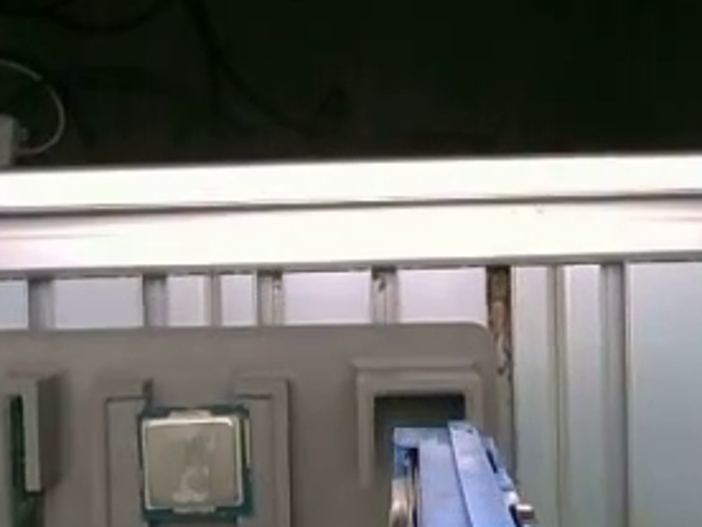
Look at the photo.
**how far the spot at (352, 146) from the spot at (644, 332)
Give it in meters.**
approx 0.853 m

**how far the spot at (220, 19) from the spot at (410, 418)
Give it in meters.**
approx 0.928 m

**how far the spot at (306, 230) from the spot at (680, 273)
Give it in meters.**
approx 0.132 m

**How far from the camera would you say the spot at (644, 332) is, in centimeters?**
Around 34.8 cm.

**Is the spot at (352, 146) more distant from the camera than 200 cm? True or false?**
false

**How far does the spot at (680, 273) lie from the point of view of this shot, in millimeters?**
I'd say 347 mm.

